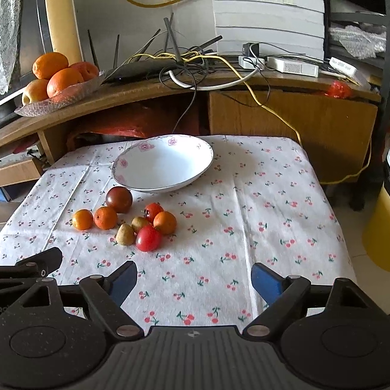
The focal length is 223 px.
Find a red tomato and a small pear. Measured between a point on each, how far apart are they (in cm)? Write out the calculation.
Red tomato: pixel (148, 238), depth ~ 26.7 cm
Small pear: pixel (125, 235), depth ~ 27.6 cm
Gap in the image plane ~ 3.3 cm
Depth gap = 27.6 - 26.7 = 0.9 cm
Total distance = sqrt(gap in the image plane**2 + depth gap**2) = sqrt(3.3**2 + 0.9**2) = 3.4 cm
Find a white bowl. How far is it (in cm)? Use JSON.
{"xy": [164, 163], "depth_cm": 41.5}
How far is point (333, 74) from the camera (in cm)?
43.3
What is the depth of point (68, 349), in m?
0.042
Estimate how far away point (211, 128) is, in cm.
46.5
